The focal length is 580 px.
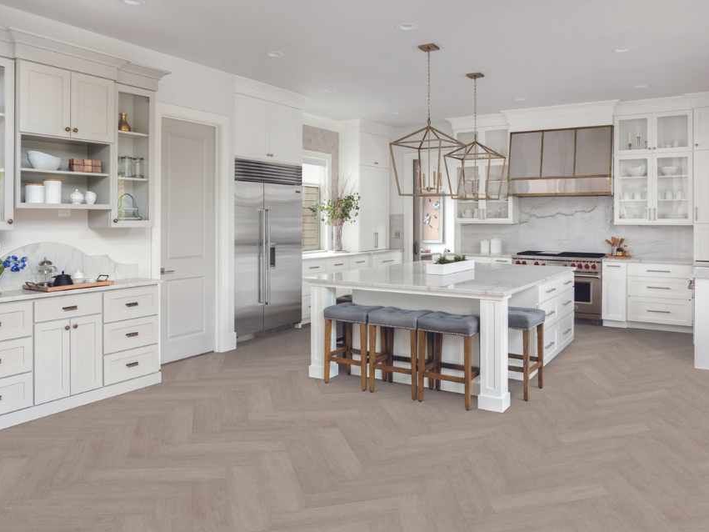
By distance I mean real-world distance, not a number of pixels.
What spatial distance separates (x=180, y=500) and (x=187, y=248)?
3.19 m

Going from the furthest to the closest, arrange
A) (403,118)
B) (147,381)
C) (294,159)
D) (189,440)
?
1. (403,118)
2. (294,159)
3. (147,381)
4. (189,440)

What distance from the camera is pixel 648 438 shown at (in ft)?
11.3

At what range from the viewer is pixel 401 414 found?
394 centimetres

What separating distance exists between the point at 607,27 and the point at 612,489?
345cm

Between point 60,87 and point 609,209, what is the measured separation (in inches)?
251

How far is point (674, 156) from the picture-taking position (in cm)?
683

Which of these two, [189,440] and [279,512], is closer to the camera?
[279,512]

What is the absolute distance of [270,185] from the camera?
21.0 ft

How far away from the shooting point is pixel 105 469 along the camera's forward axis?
3115 mm

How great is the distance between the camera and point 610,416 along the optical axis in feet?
12.6

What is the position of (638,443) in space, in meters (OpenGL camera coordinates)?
(1.68, -1.05, -3.38)

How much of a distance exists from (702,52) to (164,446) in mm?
5393

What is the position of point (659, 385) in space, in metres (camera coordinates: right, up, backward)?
(2.43, -0.95, -4.55)

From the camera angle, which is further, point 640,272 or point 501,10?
point 640,272

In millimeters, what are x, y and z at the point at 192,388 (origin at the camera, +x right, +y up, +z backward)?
(-1288, -968, -4634)

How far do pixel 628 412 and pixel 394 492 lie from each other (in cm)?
202

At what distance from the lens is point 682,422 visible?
12.2ft

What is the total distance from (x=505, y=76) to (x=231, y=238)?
327 cm

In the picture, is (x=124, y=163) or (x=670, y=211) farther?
(x=670, y=211)

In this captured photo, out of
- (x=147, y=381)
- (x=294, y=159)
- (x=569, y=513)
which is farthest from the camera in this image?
(x=294, y=159)

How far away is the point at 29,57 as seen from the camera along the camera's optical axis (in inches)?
155

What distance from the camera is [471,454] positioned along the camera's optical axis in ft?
10.7
